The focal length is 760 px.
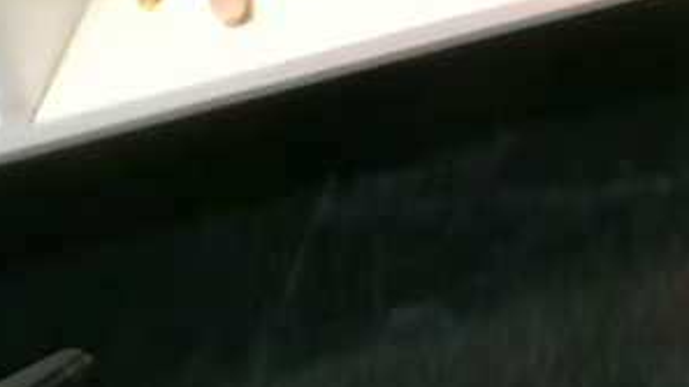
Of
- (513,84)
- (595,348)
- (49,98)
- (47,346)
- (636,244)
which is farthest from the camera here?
(513,84)

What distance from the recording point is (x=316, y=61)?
0.288 metres

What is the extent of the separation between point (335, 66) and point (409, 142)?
0.092 meters

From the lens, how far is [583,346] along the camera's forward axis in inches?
10.14

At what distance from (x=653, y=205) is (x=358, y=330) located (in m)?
0.128

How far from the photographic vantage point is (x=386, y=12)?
29.6cm

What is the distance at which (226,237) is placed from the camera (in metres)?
0.357

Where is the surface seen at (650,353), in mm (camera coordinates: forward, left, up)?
(247, -103, -54)

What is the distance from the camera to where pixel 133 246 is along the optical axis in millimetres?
370

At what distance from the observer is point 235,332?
0.311 meters

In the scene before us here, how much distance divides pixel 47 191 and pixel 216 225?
115 millimetres

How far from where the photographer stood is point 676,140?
0.321m

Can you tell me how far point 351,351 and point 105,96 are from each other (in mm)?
131

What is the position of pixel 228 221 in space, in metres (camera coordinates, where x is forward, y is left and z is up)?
(0.366, 0.051, -0.012)

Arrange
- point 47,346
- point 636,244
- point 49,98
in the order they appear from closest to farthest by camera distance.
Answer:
point 636,244
point 49,98
point 47,346

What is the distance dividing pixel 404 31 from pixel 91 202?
20.4cm

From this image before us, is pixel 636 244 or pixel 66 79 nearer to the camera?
pixel 636 244

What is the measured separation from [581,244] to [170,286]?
17.4 cm

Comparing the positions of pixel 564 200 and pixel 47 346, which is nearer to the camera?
pixel 564 200

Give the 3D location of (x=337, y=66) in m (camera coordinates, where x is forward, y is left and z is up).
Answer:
(0.291, 0.002, 0.049)

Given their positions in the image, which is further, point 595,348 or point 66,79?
point 66,79

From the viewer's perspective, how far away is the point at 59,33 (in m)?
0.335

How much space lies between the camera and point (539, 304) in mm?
277
